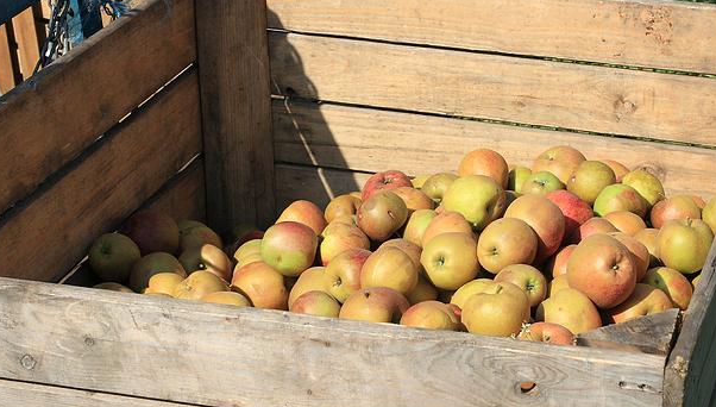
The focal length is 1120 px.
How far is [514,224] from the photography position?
268 centimetres

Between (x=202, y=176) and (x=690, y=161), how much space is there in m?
1.48

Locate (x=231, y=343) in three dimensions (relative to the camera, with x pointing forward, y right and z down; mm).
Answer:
(1764, -197, 218)

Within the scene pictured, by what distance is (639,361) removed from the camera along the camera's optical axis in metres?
1.59

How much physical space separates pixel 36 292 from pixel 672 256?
152cm

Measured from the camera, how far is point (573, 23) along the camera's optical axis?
3.13 metres

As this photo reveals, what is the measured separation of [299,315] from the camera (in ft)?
5.72

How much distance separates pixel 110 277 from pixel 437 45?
1.16m

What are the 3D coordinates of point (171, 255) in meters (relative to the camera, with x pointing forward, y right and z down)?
(3.04, -0.50, 0.14)

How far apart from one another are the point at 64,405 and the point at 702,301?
1.05 m

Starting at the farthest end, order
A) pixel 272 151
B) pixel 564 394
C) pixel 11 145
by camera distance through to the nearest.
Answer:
1. pixel 272 151
2. pixel 11 145
3. pixel 564 394

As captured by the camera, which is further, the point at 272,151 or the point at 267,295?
the point at 272,151

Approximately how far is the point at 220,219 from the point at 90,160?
81 cm

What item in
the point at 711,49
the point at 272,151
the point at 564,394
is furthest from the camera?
the point at 272,151

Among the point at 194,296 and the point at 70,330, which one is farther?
the point at 194,296

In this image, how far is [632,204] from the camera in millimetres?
2945

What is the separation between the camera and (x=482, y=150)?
3.21m

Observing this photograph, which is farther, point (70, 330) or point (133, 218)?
point (133, 218)

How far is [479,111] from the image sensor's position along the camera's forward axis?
10.9 feet

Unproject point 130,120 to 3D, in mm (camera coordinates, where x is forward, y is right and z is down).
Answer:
(3056, -616, -224)

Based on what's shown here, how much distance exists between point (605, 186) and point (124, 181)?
1.30 metres

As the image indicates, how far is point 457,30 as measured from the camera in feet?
10.7

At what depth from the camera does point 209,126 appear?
348 cm
